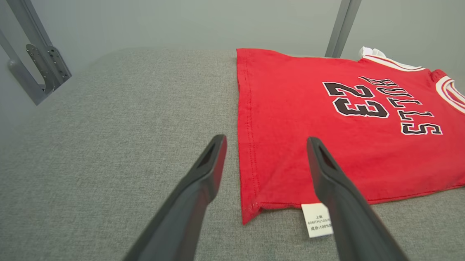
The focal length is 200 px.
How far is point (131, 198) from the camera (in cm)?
17.8
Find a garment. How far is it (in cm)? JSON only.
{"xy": [347, 126], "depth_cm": 26.4}
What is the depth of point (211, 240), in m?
0.165
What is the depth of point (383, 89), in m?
0.344
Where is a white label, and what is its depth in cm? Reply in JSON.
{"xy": [316, 219], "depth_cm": 17.1}
